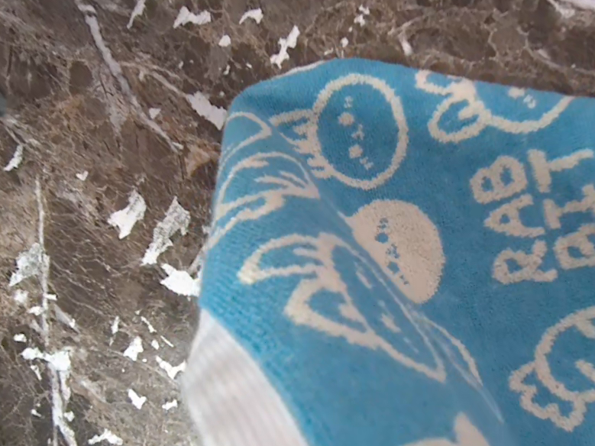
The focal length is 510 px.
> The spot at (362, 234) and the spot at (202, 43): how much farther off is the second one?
49 mm
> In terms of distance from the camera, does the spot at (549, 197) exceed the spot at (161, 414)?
no
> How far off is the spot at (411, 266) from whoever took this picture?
227 mm
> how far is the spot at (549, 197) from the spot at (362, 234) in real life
81 mm
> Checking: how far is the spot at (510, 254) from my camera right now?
213 mm
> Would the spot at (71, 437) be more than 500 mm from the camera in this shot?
no
